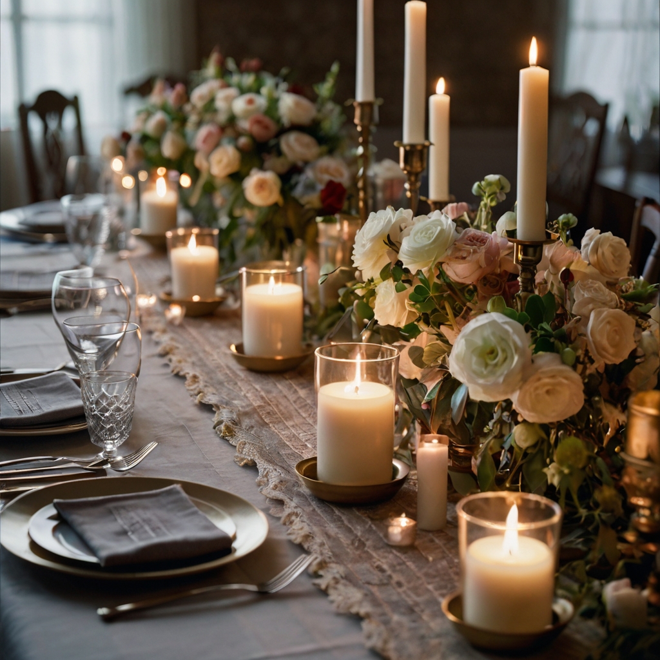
Tell me the distance from the viewpoint to the gray folded napkin at (144, 527). Give it in feet. Answer: about 3.9 feet
Is the glass votive holder at (355, 413) less than 7.2 feet from the camera? (yes/no) Answer: yes
I'm trying to figure out how much farther back the brass candlestick at (363, 149) is than the dinner fork at (195, 592). Any idea, in feet? Answer: about 2.6 feet
